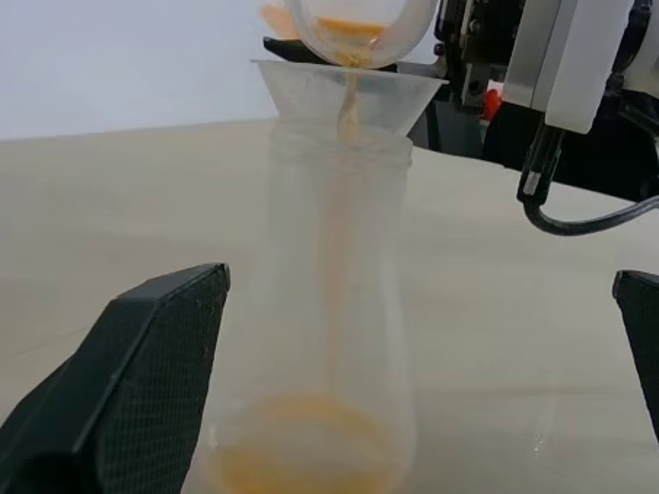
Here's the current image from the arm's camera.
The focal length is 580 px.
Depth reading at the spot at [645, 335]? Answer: roughly 3.4 inches
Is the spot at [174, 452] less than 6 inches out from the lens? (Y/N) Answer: Y
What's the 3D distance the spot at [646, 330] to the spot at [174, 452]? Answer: roughly 2.8 inches
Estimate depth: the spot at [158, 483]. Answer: roughly 2.9 inches
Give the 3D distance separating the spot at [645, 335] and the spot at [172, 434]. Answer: roughly 2.8 inches
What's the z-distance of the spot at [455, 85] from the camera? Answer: roughly 8.3 inches
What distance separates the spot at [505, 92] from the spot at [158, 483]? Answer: roughly 6.2 inches
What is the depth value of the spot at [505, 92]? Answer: roughly 7.2 inches
